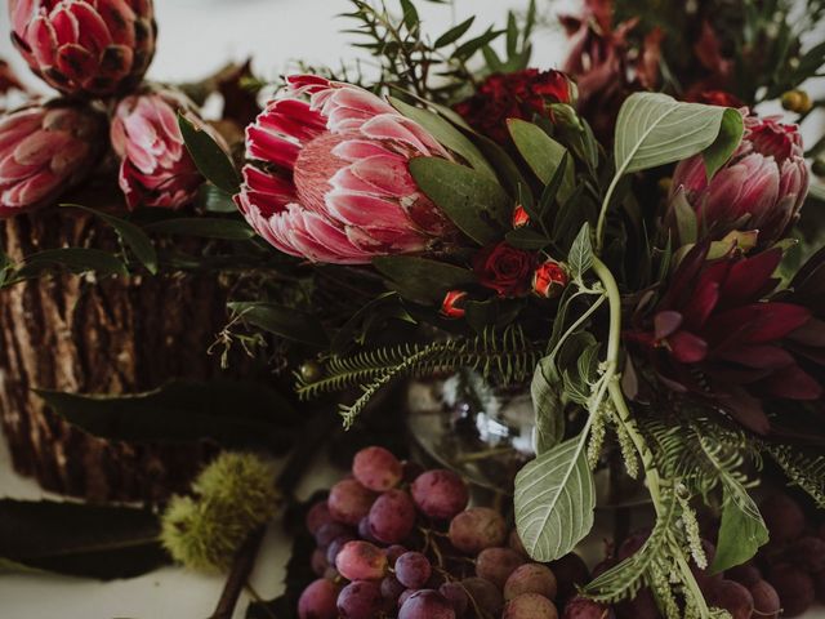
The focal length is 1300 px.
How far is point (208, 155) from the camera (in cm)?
59.1
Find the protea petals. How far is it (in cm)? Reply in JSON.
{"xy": [338, 176], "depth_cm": 53.3}
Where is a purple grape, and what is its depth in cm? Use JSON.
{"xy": [530, 582], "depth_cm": 59.5}
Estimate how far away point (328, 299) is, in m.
0.68
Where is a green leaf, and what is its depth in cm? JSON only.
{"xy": [182, 413], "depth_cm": 71.8}
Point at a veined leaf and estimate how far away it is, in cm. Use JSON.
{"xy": [556, 501], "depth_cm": 52.6}
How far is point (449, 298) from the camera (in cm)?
56.5
